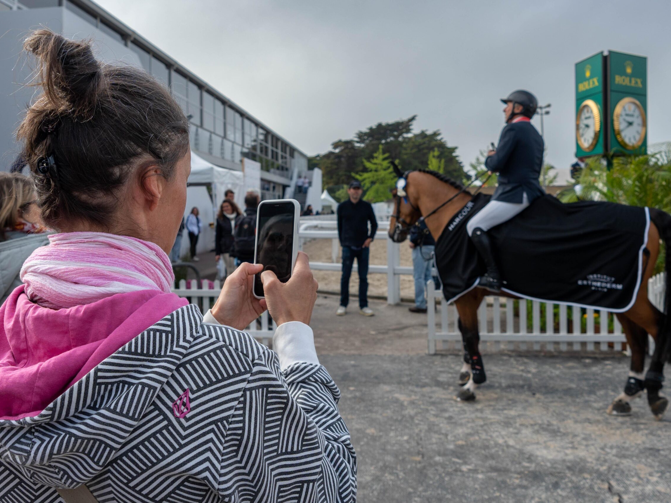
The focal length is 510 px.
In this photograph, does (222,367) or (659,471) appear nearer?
(222,367)

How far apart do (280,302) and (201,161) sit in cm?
1218

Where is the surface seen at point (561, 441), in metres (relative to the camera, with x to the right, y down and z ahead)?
(1.51, 1.27, 3.42)

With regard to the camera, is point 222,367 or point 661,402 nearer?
point 222,367

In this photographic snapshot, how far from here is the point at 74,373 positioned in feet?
2.26

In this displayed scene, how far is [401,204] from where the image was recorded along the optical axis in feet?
18.0

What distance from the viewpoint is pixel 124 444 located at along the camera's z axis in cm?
69

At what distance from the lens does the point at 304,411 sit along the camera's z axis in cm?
89

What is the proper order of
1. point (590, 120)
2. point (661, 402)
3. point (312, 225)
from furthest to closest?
point (312, 225) > point (590, 120) > point (661, 402)

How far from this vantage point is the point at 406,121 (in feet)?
231

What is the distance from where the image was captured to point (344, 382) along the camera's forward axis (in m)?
4.67

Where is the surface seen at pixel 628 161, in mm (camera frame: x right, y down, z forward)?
(4042, -1243, 7091)

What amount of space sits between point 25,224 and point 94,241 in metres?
2.36

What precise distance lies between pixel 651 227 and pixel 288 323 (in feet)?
12.9

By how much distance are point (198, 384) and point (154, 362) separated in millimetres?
67

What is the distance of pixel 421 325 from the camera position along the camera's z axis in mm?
7237

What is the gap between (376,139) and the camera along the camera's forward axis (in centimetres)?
7053

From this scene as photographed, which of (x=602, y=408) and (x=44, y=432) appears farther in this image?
(x=602, y=408)

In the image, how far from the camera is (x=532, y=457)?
3194 mm

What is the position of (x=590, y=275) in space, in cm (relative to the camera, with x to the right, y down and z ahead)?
(205, 19, 414)

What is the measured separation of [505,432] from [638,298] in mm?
1513

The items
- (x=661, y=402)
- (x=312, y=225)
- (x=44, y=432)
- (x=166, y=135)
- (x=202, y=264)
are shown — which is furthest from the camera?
(x=312, y=225)

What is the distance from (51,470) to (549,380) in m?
4.73
